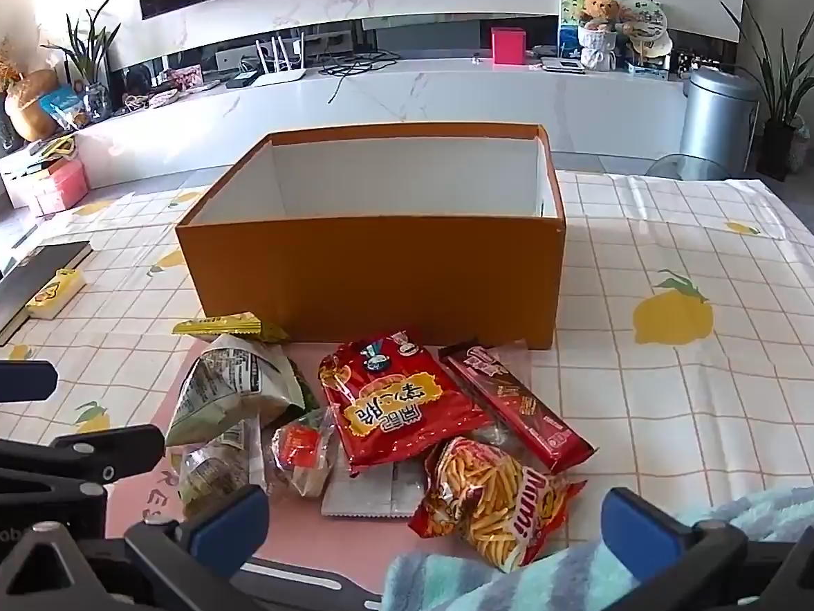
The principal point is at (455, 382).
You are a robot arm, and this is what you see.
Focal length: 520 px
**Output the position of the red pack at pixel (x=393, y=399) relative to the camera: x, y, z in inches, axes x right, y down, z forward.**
[-1.2, 0.8, 12.5]

